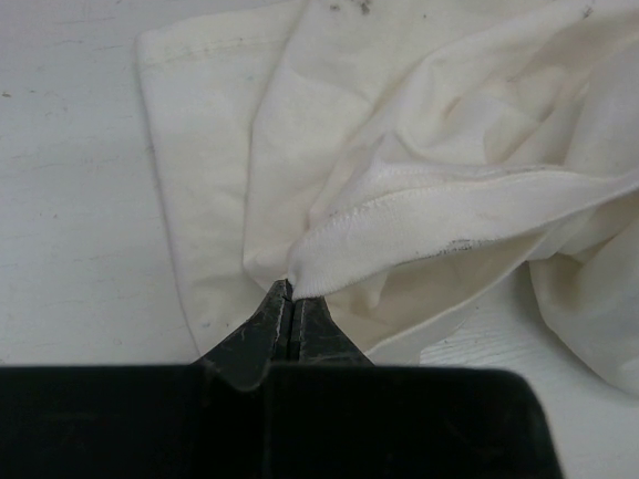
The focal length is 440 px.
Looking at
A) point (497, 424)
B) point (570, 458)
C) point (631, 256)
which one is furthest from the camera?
point (570, 458)

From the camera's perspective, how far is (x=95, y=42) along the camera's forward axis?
223mm

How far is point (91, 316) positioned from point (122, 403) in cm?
19.9

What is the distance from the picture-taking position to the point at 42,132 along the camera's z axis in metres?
0.21

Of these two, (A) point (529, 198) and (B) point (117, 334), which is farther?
(B) point (117, 334)

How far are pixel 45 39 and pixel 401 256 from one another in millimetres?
217

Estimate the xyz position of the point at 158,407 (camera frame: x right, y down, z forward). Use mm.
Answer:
(-12, 13, 33)

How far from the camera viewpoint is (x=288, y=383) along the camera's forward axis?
34mm

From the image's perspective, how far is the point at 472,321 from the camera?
225 mm

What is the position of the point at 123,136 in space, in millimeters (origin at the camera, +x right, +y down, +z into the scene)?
(-99, -52, 219)

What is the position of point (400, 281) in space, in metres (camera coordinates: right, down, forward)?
(0.034, 0.018, 0.182)

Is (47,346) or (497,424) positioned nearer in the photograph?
(497,424)

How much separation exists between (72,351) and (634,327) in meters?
0.26

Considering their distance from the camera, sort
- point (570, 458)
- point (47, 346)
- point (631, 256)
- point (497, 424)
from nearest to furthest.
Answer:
point (497, 424) < point (631, 256) < point (47, 346) < point (570, 458)

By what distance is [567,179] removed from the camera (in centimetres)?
15.0

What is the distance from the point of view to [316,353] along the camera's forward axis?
0.09 meters

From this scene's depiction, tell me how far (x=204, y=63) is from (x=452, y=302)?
164mm

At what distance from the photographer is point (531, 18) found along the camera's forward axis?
202mm

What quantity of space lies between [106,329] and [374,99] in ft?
0.55

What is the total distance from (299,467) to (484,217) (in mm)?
123

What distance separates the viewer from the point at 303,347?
0.09 metres

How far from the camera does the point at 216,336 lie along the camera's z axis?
211mm
